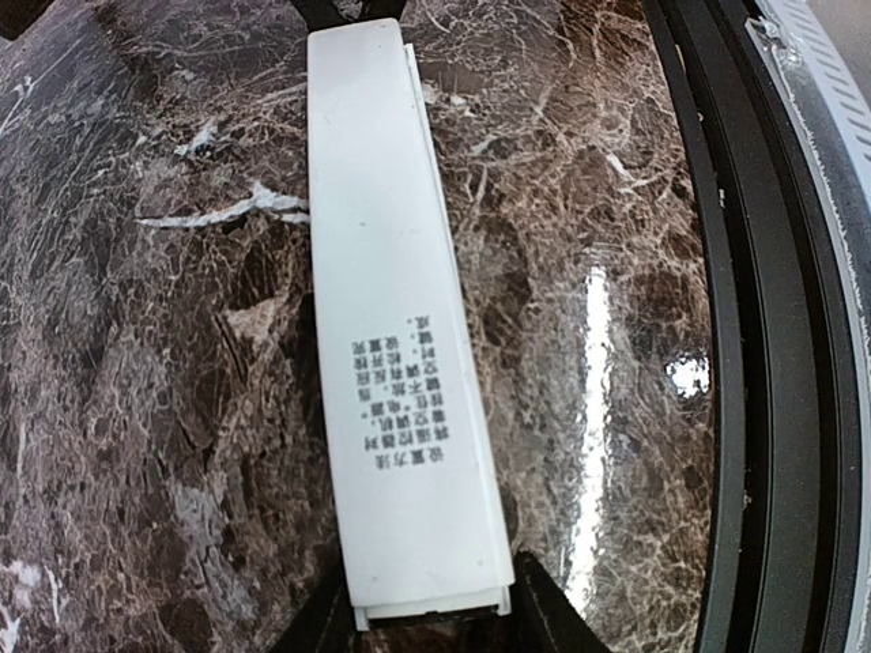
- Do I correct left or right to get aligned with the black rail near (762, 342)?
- Right.
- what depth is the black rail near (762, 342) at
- The depth is 110 mm.
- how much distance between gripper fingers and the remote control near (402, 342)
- Roughly 52 mm.
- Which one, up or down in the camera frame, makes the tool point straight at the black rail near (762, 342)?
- Up, in the image.
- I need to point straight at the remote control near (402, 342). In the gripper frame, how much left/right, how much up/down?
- Move the gripper 7 mm to the left and 49 mm up.
